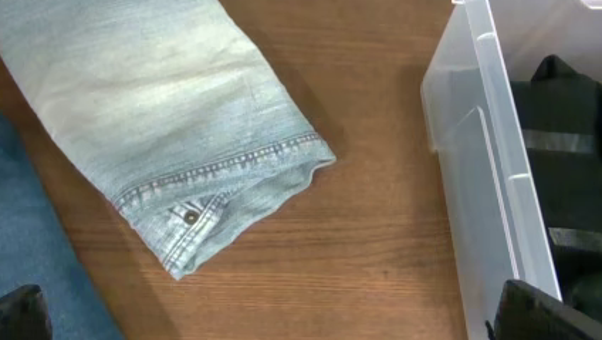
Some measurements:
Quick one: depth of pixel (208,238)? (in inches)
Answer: Estimated at 12.7 inches.
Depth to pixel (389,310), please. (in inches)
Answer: Roughly 13.2 inches.
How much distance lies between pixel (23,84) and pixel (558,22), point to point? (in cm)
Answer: That's roughly 38.5 centimeters.
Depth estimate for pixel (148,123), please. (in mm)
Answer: Maybe 311 millimeters.
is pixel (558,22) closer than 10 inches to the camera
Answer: no
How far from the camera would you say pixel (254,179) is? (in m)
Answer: It's roughly 0.315 meters from the lens.
